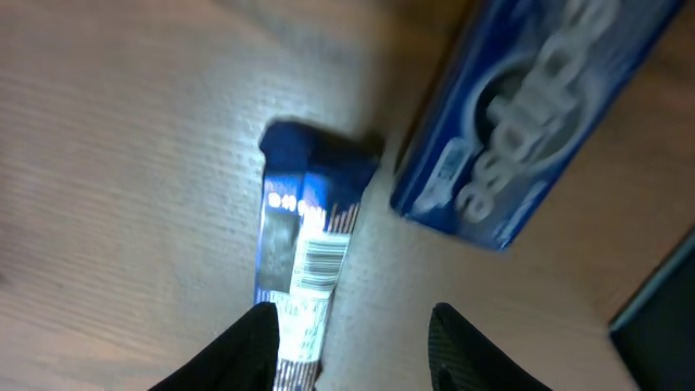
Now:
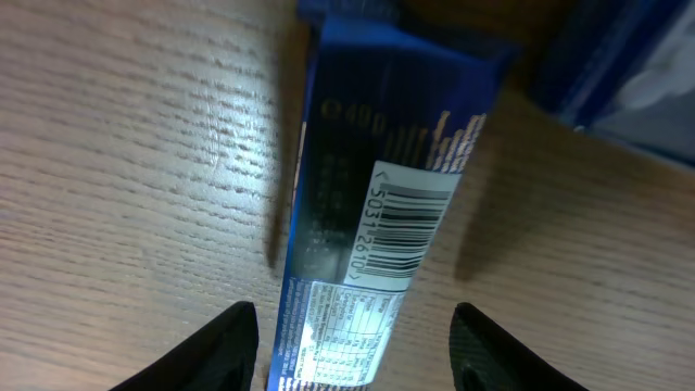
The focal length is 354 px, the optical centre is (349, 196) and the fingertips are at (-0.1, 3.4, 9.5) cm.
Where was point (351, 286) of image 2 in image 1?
[294, 295]
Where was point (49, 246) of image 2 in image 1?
[111, 259]
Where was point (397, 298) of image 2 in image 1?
[323, 303]
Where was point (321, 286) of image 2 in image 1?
[277, 294]
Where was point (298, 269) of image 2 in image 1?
[262, 284]
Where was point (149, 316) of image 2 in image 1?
[173, 310]
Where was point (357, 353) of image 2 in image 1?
[303, 338]
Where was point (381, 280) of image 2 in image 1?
[312, 292]
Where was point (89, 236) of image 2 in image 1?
[138, 255]
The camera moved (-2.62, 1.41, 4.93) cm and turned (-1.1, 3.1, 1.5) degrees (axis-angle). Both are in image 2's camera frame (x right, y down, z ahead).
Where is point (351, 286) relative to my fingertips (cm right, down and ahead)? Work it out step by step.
Match in image 1: (294, 295)
Lens distortion: small
Corrected for the turn = (294, 295) rotated by (1.1, -3.1, -1.5) degrees = (277, 290)
Disparity in x = 277 - 351 = -74 px
Pixels from centre = 277 - 349 = -72 px
Depth = (focal length * move right - pixels from centre * move ahead) / disparity = (354 * (-2.62) - (-72) * 4.93) / (-74) = (-927.48 - (-354.96)) / (-74) = -572.52 / (-74) = 7.7 cm
Right of the camera = (x - centre x) * depth / focal length = (351 - 349) * 7.7 / 354 = 0.0 cm
Down from the camera = (y - centre y) * depth / focal length = (286 - 196) * 7.7 / 354 = 2.0 cm
From the fingertips = (right, down, depth) - fingertips = (0.0, 2.0, 7.7) - (-0.1, 3.4, 9.5) = (0.1, -1.4, -1.8) cm
Between the fingers? no
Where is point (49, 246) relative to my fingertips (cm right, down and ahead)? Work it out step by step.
Match in image 1: (111, 259)
Lens distortion: small
Corrected for the turn = (111, 259) rotated by (1.1, -3.1, -1.5) degrees = (85, 261)
Disparity in x = 85 - 49 = 36 px
Pixels from centre = 85 - 349 = -264 px
Depth = (focal length * move right - pixels from centre * move ahead) / disparity = (354 * (-2.62) - (-264) * 4.93) / 36 = (-927.48 - (-1301.52)) / 36 = 374.04 / 36 = 10.4 cm
Right of the camera ≈ -9.0 cm
Down from the camera ≈ 1.5 cm
From the fingertips = (right, down, depth) - fingertips = (-9.0, 1.5, 10.4) - (-0.1, 3.4, 9.5) = (-8.9, -1.9, 0.9) cm
Between the fingers? no
